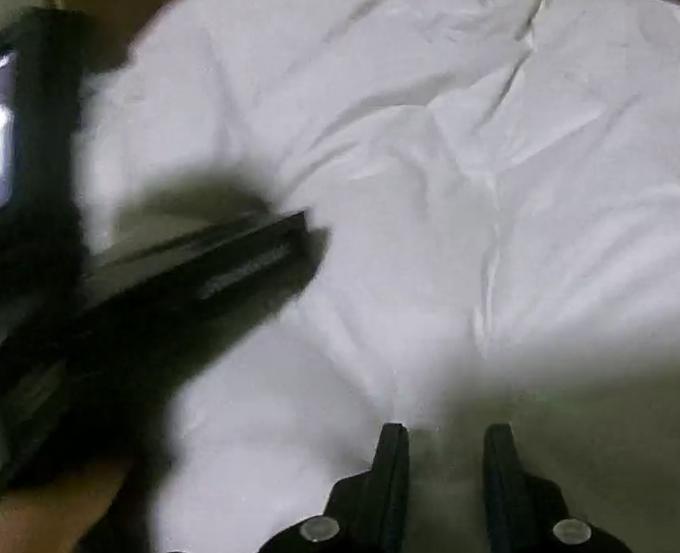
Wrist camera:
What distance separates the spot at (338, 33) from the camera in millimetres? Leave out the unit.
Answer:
224
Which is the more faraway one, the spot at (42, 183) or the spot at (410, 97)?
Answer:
spot at (410, 97)
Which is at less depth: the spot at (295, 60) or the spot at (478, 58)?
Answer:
spot at (478, 58)
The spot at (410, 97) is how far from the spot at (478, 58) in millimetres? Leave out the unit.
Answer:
36
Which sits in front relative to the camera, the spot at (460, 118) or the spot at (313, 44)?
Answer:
spot at (460, 118)
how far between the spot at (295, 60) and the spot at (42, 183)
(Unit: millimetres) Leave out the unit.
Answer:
147
